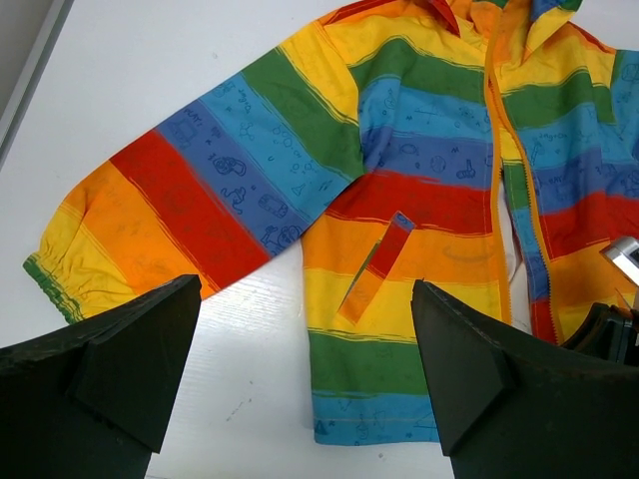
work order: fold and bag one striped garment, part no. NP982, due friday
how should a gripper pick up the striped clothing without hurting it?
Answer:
pinch a fold gently and lift slowly
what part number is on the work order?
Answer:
np982
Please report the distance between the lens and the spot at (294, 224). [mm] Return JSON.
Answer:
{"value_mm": 384}
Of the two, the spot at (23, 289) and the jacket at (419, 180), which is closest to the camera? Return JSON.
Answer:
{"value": "spot at (23, 289)"}
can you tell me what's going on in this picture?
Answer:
a rainbow-striped jacket is spread out on a white surface, with two dark gripper fingers reaching in from the bottom and a bit of black and silver equipment at the right edge.
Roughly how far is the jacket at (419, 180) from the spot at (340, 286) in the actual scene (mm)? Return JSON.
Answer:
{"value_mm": 149}
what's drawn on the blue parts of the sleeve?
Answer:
there are little dark doodle-style line drawings scattered over the blue stripes.
